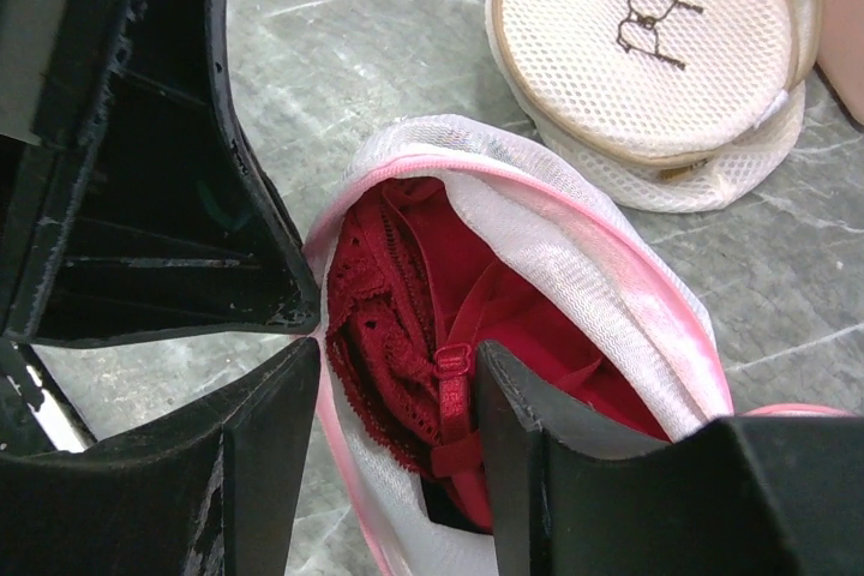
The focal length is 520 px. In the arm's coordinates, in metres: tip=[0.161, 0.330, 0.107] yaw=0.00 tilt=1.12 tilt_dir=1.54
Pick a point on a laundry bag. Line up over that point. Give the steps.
Laundry bag: at (657, 83)
Going straight down, the gripper lands at: (397, 351)
Gap right in the picture ≈ 0.127 m
Gap up in the picture ≈ 0.141 m
Picture right, in the arm's axes = (cos(yaw), sin(yaw)) = (cos(0.00), sin(0.00)) = (1.000, 0.000)
Picture up, in the arm's axes = (-sin(yaw), cos(yaw)) = (0.000, 1.000)
Move = gap right × picture right + gap up × picture up = 0.127 × (1.000, 0.000) + 0.141 × (0.000, 1.000) = (0.127, 0.141) m
Goal = tip + move = (0.161, 0.330) + (0.127, 0.141) = (0.288, 0.471) m
Length of the move = √(0.127² + 0.141²) = 0.190 m
Lined up to begin with (within 0.02 m)? 0.190 ≥ 0.02, so no
